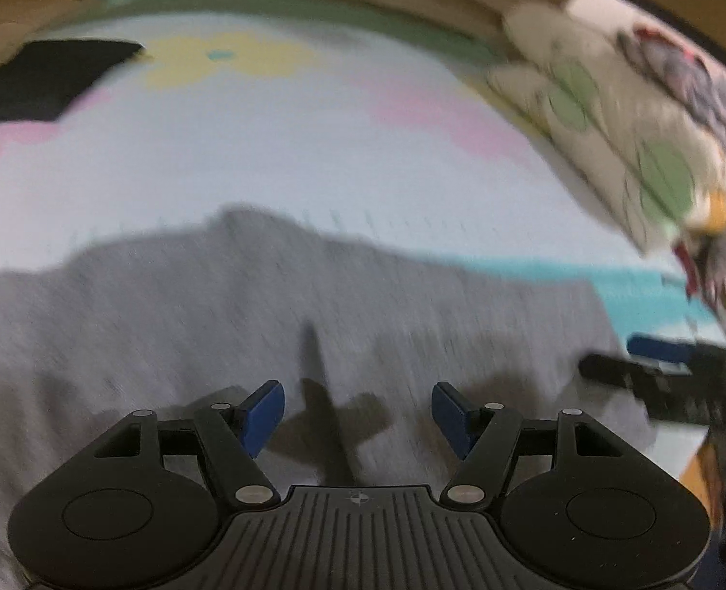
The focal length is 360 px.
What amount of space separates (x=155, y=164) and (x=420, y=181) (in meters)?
0.251

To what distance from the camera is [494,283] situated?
0.281 metres

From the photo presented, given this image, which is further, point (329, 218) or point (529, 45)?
point (529, 45)

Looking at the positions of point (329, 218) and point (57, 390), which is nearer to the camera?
point (57, 390)

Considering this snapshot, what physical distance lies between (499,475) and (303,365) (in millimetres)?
145

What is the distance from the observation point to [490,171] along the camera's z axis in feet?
1.372

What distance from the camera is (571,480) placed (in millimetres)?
59

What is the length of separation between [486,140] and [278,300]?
1.405 ft

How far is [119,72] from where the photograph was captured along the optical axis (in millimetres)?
345

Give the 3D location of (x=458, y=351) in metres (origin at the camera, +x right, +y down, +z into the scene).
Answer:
(0.063, 0.037, 0.230)

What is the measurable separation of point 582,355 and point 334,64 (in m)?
0.545

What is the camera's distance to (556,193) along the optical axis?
46.0 cm

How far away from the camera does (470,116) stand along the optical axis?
1.743 feet

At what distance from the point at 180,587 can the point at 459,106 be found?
658mm

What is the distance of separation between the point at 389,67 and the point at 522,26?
328mm

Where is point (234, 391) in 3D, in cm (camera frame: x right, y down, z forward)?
(-6.9, 5.1, 17.9)

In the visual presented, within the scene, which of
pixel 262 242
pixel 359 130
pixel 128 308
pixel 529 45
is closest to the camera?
pixel 128 308

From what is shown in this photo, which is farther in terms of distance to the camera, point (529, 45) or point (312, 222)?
point (529, 45)

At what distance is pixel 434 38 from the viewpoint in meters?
0.865

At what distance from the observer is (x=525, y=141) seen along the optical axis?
55.6cm

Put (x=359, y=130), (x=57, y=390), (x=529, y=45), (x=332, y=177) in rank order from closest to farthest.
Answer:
1. (x=57, y=390)
2. (x=332, y=177)
3. (x=359, y=130)
4. (x=529, y=45)

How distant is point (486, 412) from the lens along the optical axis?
0.101 metres

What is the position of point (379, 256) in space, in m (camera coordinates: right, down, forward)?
(0.012, -0.028, 0.260)
